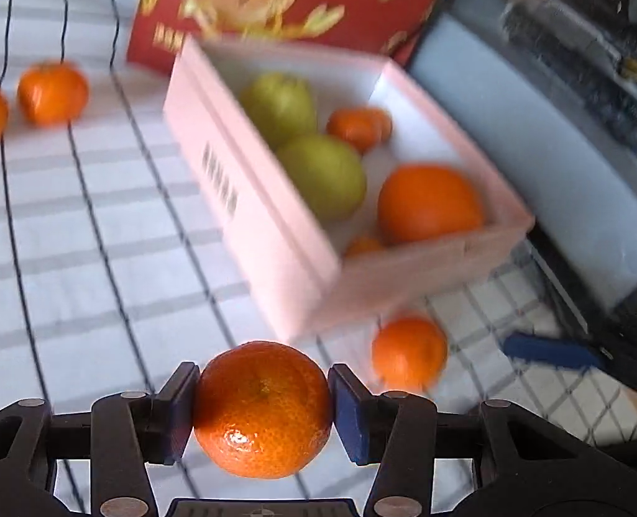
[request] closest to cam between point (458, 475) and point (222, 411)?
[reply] In the comparison between point (458, 475) and point (222, 411), the closer to the camera is point (222, 411).
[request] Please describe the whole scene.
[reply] A black gripper holds an orange citrus fruit above a white cloth with a dark grid pattern. Beyond it is an open pink box with green and orange fruit inside, and more orange fruit lies on the cloth. A red item with gold decoration is at the top, and a grey object with dark parts is on the right.
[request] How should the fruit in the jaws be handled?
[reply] Grip gently so it isn't squashed.
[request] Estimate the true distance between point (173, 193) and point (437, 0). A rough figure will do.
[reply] The segment joining point (173, 193) and point (437, 0) has a length of 29 cm.
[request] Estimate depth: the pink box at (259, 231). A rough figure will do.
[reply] The pink box at (259, 231) appears at a camera distance of 24 cm.
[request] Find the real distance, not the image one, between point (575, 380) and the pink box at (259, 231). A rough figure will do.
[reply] The vector from point (575, 380) to the pink box at (259, 231) has a length of 29 cm.
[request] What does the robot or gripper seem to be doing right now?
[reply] It is holding an orange fruit between its jaws, perhaps to move it to or from the open box.
